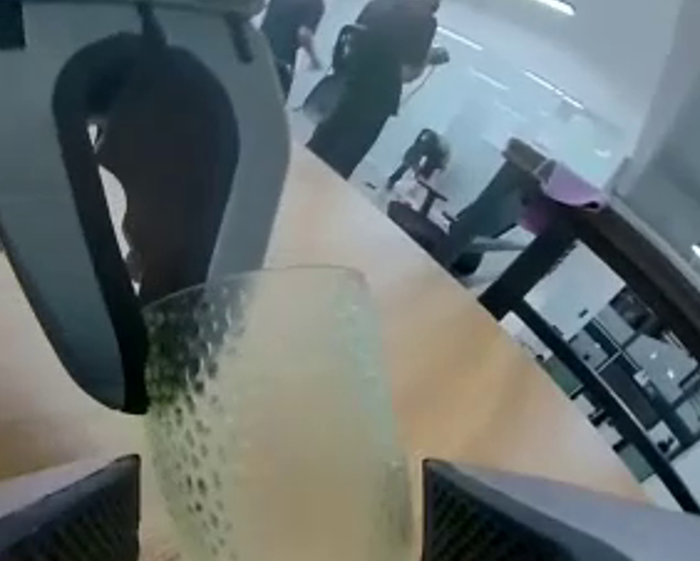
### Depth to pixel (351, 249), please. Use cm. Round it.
Roughly 50 centimetres from the viewpoint.

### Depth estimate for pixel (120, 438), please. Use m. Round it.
About 0.16 metres from the camera.

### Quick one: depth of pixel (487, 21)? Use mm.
The depth is 4517 millimetres.

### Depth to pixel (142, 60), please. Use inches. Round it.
Roughly 4 inches from the viewpoint.

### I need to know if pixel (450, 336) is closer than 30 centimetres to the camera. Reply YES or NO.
NO

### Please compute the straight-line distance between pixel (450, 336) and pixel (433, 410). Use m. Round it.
My estimate is 0.16 metres.

